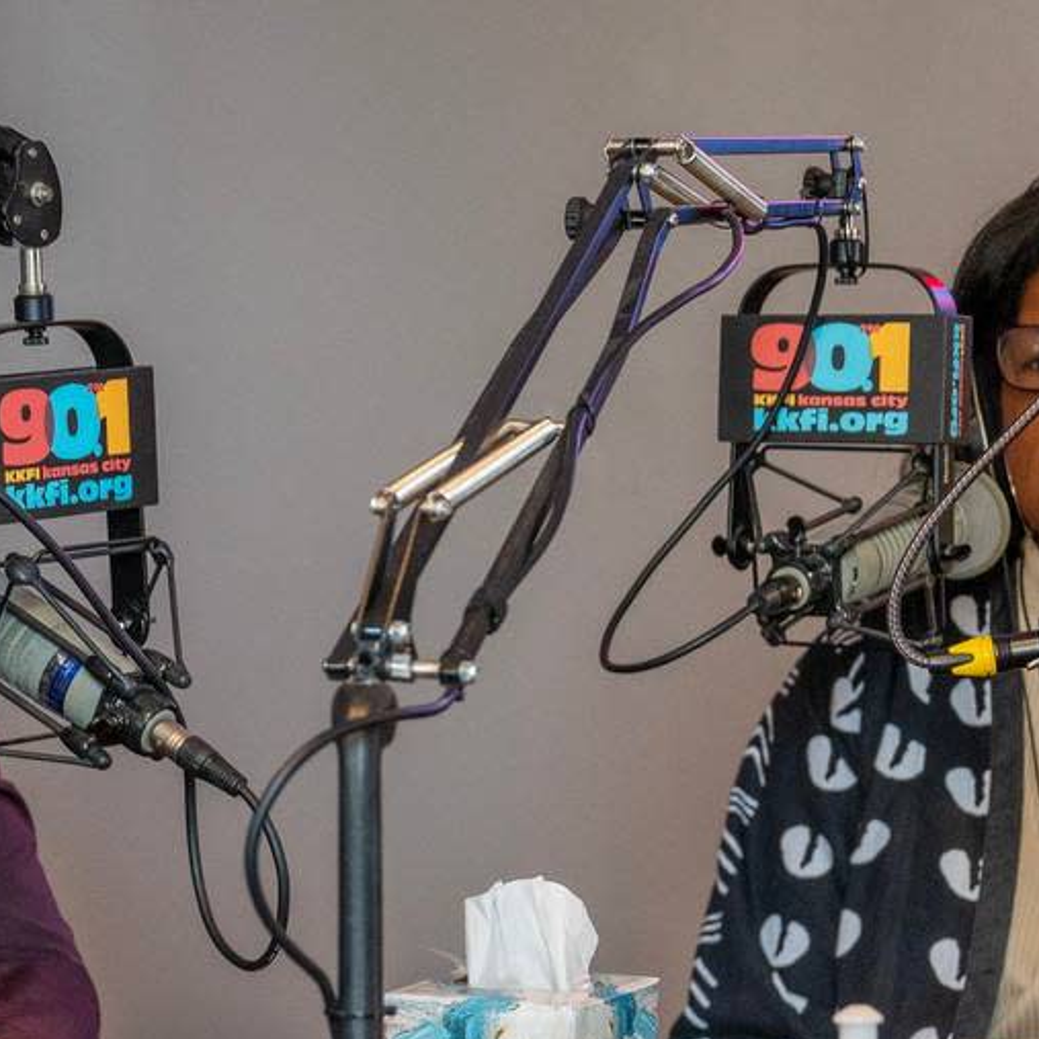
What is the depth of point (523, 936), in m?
1.582
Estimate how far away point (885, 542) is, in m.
1.580
